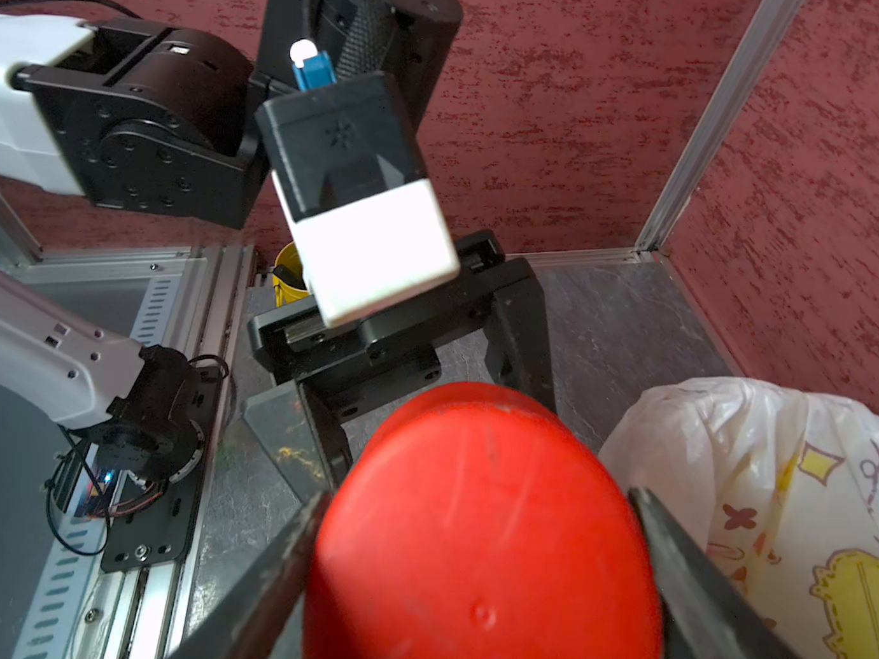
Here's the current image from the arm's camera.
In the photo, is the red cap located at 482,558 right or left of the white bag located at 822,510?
left
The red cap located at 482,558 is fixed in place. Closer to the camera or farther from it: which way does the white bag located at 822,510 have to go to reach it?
closer
